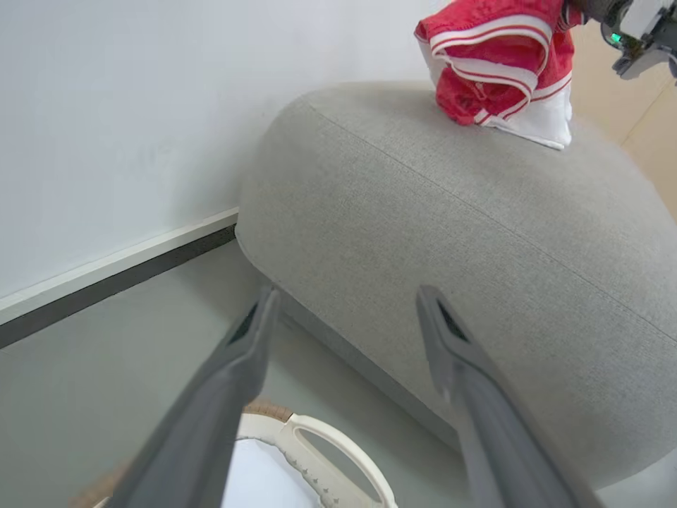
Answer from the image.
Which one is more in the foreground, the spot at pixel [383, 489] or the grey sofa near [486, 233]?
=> the spot at pixel [383, 489]
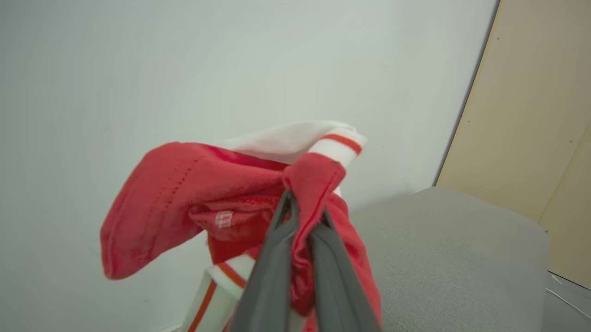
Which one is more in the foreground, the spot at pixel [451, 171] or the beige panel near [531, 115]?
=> the beige panel near [531, 115]
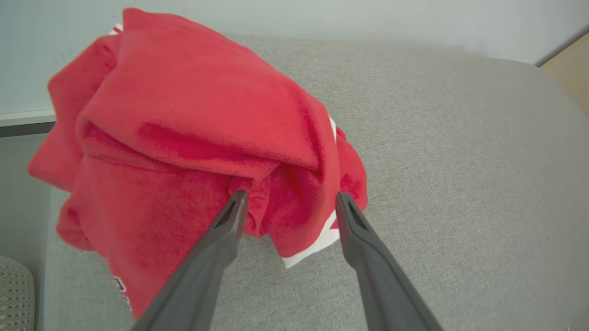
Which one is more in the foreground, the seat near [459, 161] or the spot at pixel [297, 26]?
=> the seat near [459, 161]
